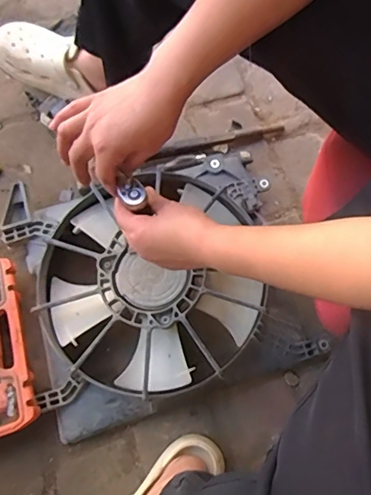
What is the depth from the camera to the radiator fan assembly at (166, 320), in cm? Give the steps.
Edge pixels: (39, 395), (304, 302)
True size across the line of sight ≈ 42.1 cm
Apparent size = sqrt((304 - 39)^2 + (395 - 302)^2) = 281 px
Focal length ≈ 460 px
Depth = focal length * true size / apparent size = 460 * 42.1 / 281 = 68.9 cm
